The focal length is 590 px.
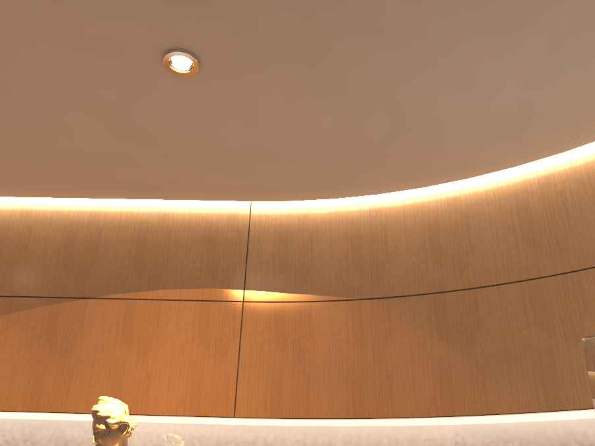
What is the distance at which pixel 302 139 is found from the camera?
345 centimetres

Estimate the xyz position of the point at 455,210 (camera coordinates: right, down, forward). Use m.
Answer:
(1.03, -0.08, 3.82)

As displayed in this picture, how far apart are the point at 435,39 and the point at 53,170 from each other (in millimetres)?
2568

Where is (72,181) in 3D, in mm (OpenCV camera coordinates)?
(-1516, -278, 3982)

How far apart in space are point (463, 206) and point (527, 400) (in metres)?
1.28

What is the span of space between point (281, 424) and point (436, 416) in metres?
0.92

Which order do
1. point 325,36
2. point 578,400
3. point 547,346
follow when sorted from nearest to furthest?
point 325,36 → point 578,400 → point 547,346

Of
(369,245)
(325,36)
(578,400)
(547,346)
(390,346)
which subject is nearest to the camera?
(325,36)

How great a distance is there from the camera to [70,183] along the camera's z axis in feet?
13.1

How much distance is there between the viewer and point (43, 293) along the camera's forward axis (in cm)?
397

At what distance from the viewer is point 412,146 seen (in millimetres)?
3469

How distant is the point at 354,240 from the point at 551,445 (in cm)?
171

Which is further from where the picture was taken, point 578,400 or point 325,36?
point 578,400

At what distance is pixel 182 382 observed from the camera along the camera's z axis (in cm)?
367

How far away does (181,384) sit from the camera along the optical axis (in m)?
3.66

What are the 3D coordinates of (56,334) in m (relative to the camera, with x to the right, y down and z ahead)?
(-1.57, 0.73, 3.83)

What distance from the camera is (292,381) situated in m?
3.64

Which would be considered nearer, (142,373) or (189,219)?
(142,373)

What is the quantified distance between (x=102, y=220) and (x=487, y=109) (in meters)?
2.71

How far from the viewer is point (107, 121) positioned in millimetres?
3363

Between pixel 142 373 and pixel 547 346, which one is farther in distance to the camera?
pixel 142 373

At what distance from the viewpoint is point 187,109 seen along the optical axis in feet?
10.6

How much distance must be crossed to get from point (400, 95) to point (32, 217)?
110 inches
